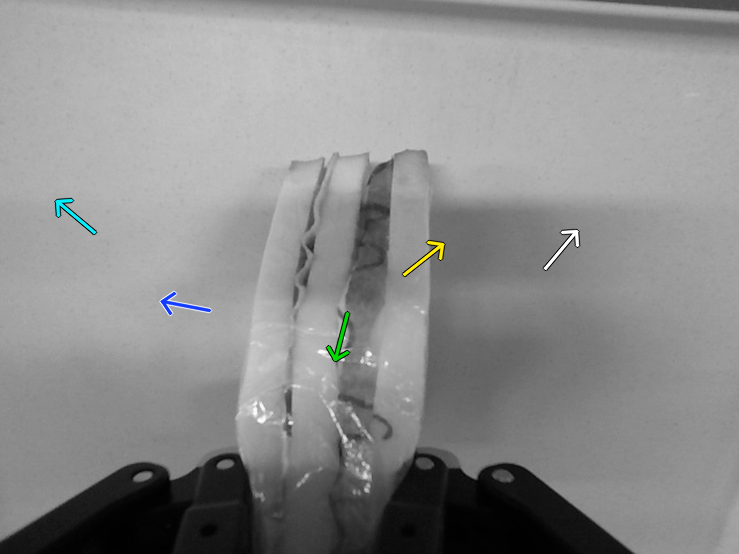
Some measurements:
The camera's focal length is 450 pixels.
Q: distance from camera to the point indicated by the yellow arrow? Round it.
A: It's 0.18 metres away.
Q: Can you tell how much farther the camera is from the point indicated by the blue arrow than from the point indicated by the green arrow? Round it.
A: by 0.07 metres
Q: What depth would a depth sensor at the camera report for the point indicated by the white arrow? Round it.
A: The depth is 0.17 metres.
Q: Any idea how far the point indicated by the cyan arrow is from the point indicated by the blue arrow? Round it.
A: I'd say 0.05 metres.
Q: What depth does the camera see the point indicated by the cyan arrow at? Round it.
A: Looks like 0.17 metres.
